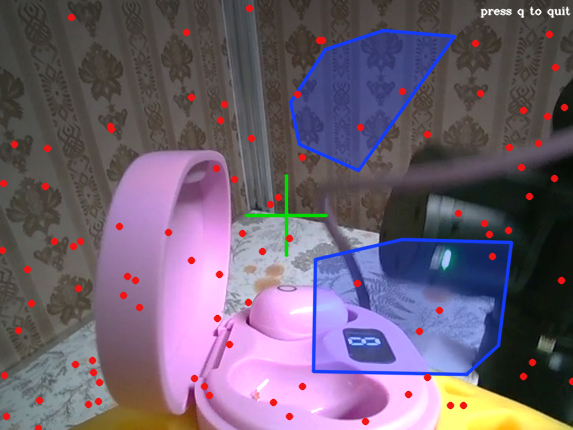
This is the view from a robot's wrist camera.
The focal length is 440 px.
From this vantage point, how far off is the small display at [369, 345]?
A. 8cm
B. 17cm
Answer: A
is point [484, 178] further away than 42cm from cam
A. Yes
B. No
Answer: B
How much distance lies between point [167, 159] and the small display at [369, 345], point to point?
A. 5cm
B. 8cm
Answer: A
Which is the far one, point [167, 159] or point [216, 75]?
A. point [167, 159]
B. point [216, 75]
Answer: B
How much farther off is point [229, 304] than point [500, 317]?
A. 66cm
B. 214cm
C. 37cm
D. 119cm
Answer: C
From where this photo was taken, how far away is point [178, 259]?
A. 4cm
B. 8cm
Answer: B
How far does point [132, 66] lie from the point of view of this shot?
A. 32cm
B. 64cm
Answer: B
